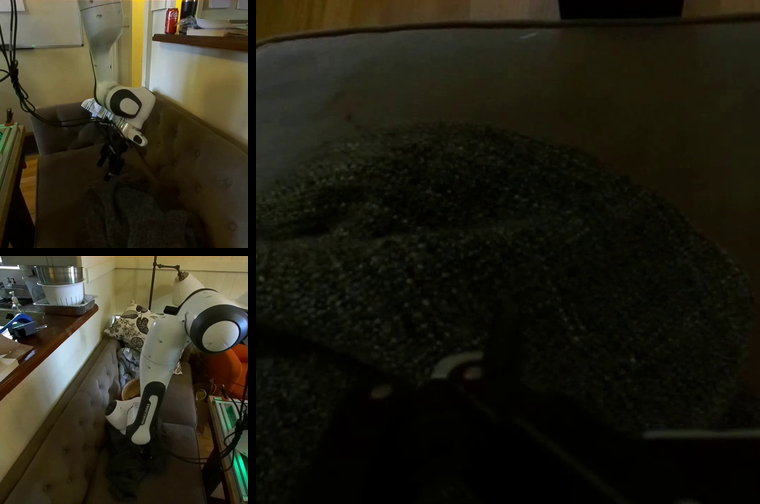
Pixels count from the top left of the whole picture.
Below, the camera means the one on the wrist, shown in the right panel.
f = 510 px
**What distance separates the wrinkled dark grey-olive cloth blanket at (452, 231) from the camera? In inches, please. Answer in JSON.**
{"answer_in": 7.5}

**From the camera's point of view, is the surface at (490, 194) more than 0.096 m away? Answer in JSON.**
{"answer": true}

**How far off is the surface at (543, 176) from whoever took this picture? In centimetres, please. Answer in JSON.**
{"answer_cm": 21.9}

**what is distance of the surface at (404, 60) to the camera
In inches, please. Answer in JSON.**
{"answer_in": 16.6}

